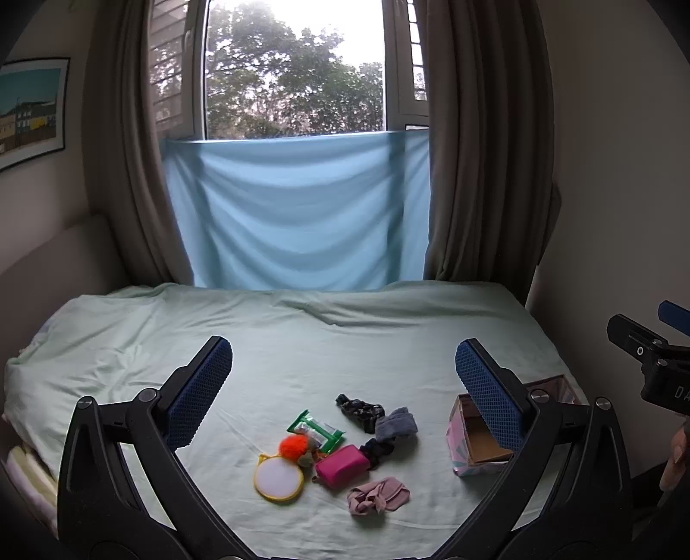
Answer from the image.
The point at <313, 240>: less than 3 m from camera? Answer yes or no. Yes.
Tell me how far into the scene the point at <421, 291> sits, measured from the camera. About 1.01 m.
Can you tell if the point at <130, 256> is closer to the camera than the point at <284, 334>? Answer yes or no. No.
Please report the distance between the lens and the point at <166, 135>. About 1.05 m.
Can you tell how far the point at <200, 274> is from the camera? About 1.28 m.
